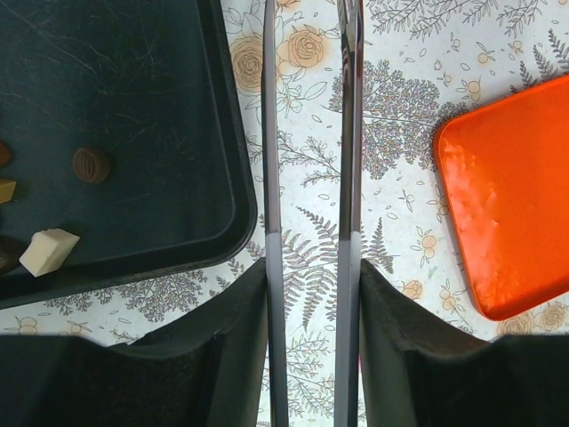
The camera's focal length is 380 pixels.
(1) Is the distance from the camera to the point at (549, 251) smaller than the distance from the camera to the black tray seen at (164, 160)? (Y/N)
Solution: N
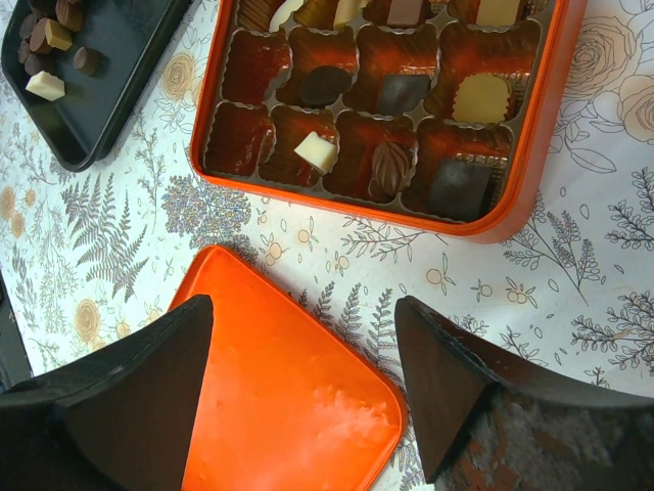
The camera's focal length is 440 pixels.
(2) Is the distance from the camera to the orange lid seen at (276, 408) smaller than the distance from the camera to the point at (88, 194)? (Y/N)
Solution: Y
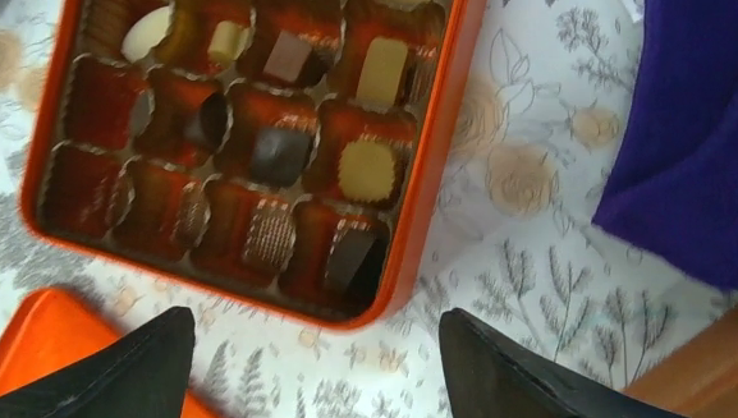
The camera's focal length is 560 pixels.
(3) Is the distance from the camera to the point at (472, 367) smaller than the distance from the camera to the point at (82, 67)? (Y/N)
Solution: Y
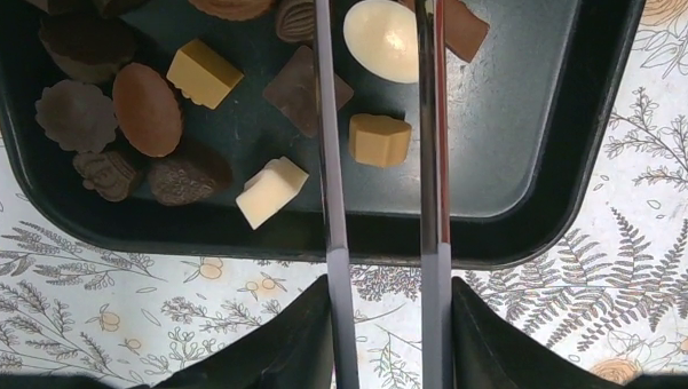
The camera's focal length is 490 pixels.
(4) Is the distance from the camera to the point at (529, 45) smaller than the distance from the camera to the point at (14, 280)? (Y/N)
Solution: Y
